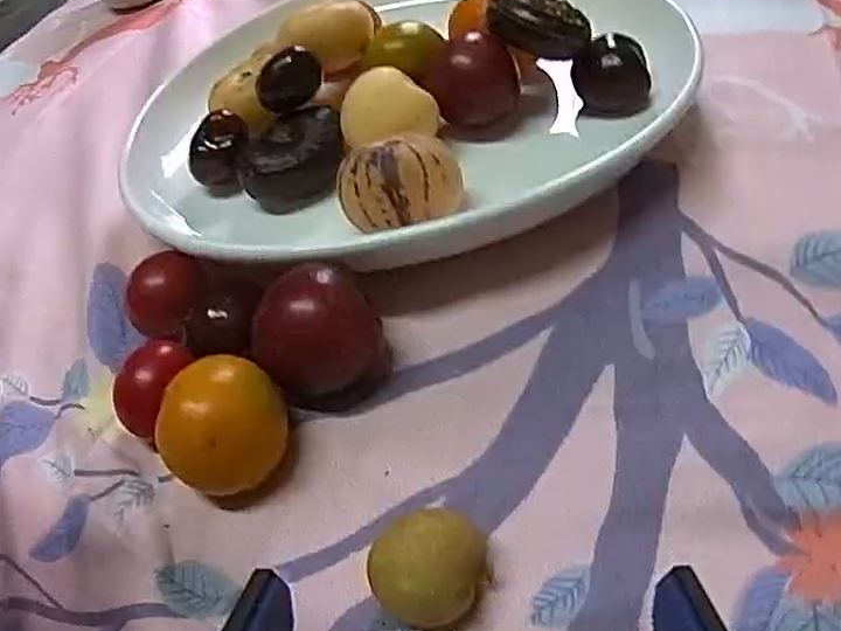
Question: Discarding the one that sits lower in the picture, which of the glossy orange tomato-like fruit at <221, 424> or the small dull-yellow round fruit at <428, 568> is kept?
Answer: the glossy orange tomato-like fruit

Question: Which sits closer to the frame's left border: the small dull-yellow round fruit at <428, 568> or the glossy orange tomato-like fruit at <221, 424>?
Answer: the glossy orange tomato-like fruit

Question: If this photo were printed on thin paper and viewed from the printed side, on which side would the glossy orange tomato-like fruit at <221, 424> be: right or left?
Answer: left

